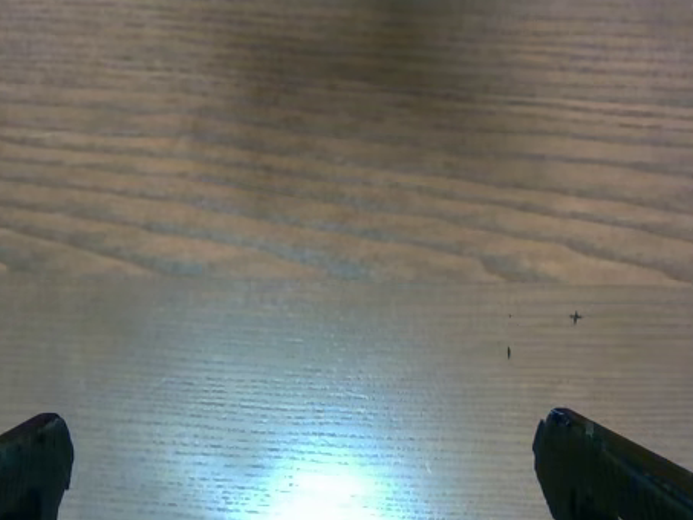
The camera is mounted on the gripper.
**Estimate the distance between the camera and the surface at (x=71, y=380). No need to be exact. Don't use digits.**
Twenty-four centimetres.

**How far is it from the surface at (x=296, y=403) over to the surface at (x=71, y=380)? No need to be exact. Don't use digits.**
Twelve centimetres.

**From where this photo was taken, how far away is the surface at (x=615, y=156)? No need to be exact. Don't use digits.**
Twenty-six centimetres.

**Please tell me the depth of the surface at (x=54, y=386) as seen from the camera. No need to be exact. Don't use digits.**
Twenty-four centimetres.

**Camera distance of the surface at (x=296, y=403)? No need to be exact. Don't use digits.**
Twenty-five centimetres.

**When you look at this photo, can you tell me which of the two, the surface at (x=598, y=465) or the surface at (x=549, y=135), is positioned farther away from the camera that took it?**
The surface at (x=549, y=135).

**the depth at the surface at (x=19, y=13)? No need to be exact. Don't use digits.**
Twenty-three centimetres.

